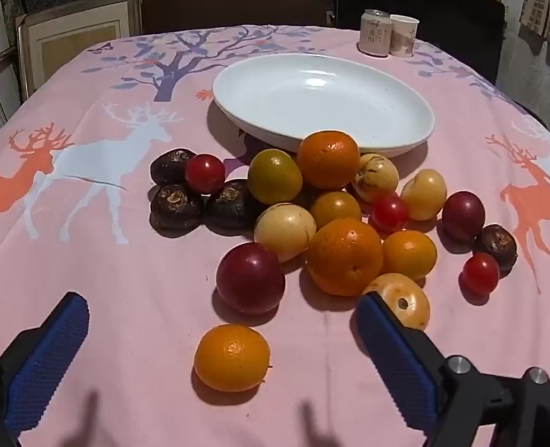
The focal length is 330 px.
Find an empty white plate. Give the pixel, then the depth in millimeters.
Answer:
(324, 104), 383 millimeters

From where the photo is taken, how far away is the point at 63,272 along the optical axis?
0.19 m

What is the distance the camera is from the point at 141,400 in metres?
0.14

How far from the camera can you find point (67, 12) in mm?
1029

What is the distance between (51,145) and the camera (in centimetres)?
29.5

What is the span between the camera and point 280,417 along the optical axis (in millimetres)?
148

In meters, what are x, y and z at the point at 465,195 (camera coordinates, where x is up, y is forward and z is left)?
(0.020, 0.232, -0.154)

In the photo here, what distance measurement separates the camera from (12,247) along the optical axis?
7.83 inches

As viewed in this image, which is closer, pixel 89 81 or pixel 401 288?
pixel 401 288

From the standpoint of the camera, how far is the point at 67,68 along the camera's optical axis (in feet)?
1.59

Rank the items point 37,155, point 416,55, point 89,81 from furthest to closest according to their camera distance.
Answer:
point 416,55, point 89,81, point 37,155

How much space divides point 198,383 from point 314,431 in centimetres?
6.6

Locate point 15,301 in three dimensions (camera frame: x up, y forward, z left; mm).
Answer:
(-57, 169, 174)

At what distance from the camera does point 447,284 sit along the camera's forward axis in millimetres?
214

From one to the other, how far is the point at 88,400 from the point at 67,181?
208 millimetres

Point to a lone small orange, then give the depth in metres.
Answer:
[231,358], 0.143 metres

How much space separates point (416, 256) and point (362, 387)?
87 mm

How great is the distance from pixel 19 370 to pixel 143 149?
10.97 inches

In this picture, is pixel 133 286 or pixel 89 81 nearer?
pixel 133 286
